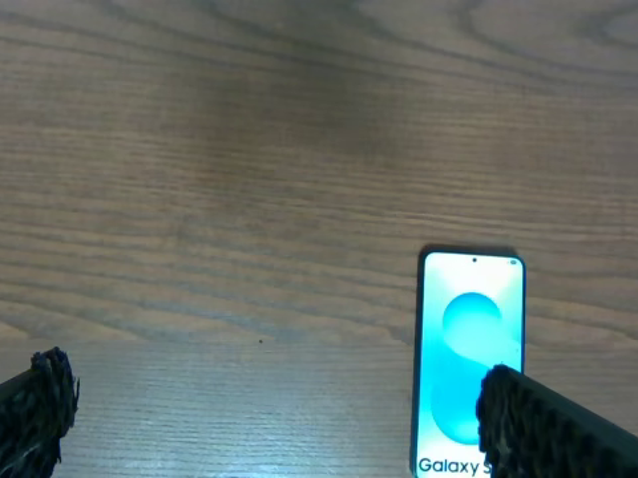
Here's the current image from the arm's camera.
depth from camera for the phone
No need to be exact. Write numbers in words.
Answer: Thirty centimetres
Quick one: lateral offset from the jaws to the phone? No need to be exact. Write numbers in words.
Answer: Right: thirteen centimetres
